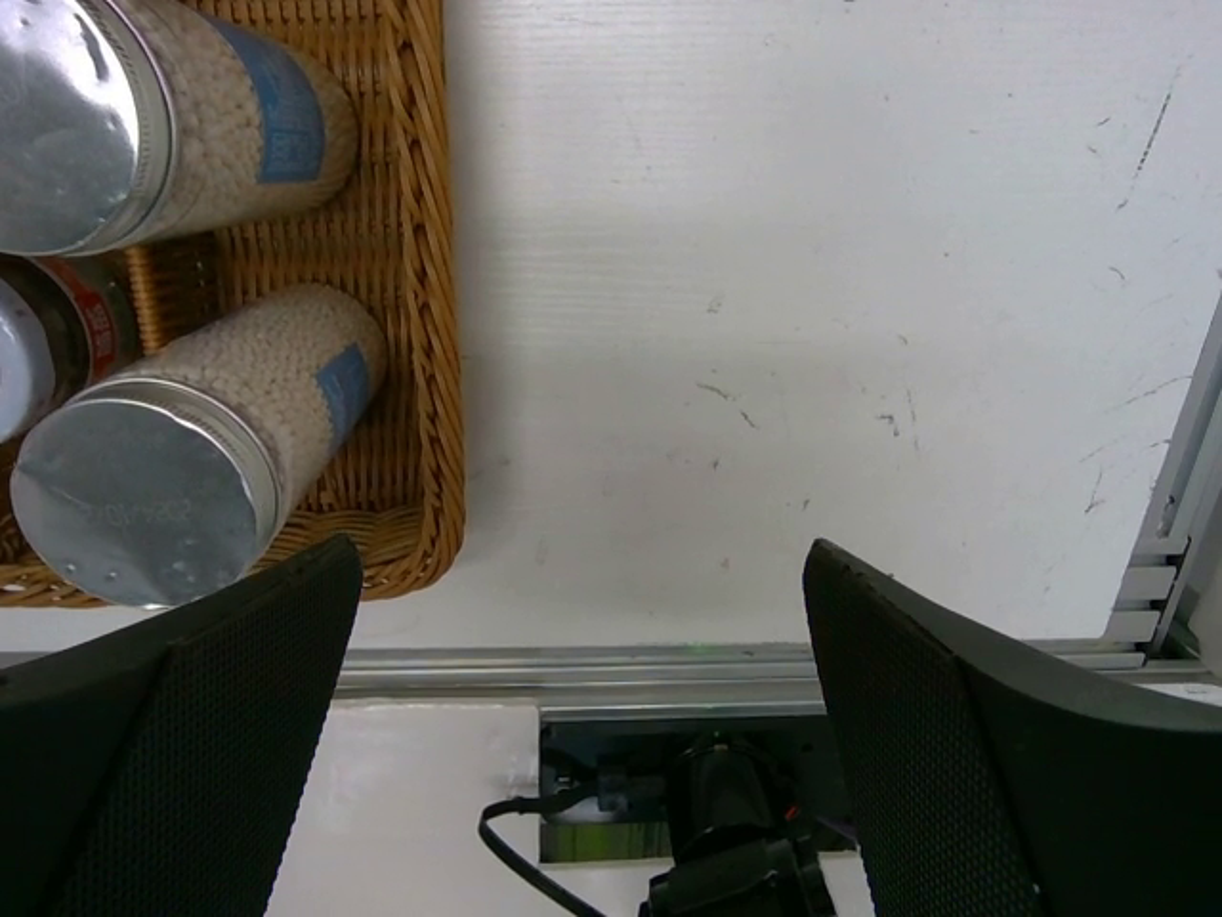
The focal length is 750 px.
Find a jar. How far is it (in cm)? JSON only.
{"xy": [159, 486], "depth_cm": 17.5}
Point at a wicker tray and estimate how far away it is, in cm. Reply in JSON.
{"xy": [375, 243], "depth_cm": 30.2}
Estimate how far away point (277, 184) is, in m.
0.219
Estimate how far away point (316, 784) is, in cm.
41.5
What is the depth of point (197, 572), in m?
0.184
